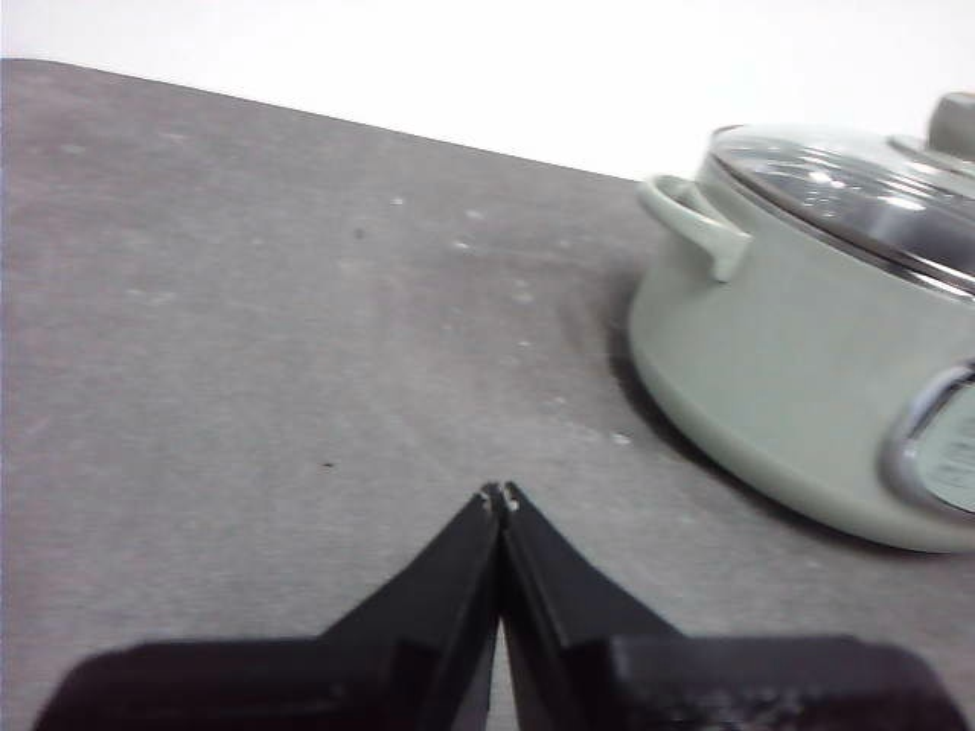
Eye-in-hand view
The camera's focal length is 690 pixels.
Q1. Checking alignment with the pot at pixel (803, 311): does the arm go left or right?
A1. right

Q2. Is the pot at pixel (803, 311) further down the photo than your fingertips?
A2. no

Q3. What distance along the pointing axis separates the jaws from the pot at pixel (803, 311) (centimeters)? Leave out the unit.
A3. 17.5

